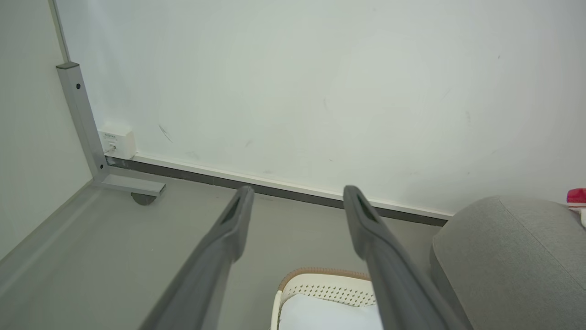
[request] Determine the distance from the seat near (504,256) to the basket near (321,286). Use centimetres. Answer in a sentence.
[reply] The vector from the seat near (504,256) to the basket near (321,286) has a length of 39.4 cm.
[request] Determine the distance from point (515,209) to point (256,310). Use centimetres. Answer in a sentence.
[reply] The vector from point (515,209) to point (256,310) has a length of 64.2 cm.
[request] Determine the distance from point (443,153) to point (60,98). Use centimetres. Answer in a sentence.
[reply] The vector from point (443,153) to point (60,98) has a length of 104.3 cm.
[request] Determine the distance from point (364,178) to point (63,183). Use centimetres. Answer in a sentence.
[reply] The vector from point (364,178) to point (63,183) has a length of 85.3 cm.
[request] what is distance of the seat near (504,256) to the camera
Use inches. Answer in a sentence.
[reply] The seat near (504,256) sits 17.9 in from the camera.
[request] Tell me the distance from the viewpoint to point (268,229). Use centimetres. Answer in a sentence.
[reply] The z-distance from the camera to point (268,229) is 71.6 cm.
